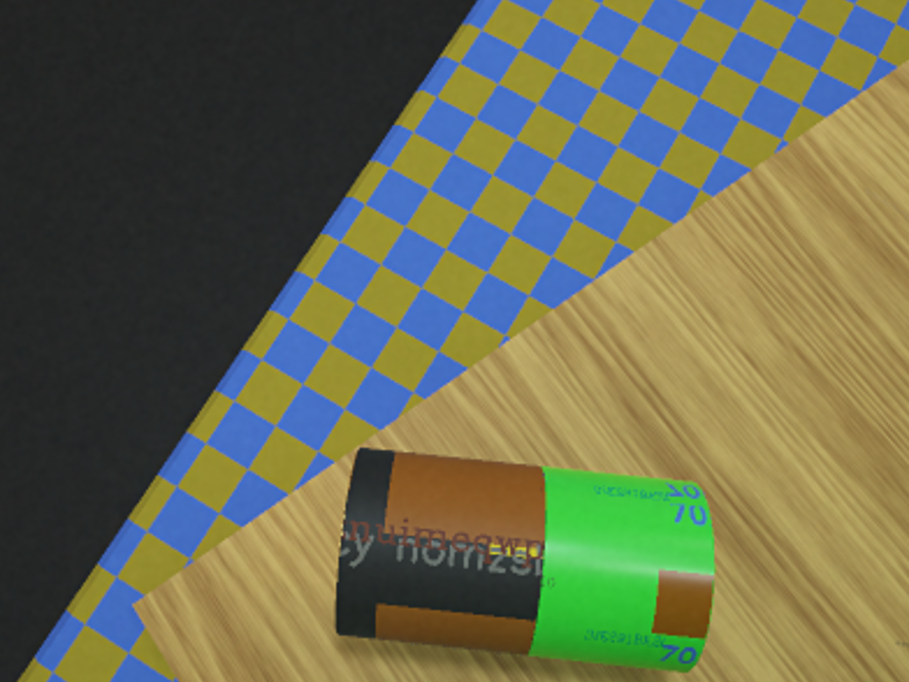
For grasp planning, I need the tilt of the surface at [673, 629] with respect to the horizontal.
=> 37°
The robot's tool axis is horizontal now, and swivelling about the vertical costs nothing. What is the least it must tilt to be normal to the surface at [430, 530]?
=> 84°
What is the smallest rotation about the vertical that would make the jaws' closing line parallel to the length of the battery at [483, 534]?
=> 6°
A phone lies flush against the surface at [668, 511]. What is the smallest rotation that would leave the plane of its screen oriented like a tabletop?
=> 35°
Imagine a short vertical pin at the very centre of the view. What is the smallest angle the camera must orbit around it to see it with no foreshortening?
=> 74°
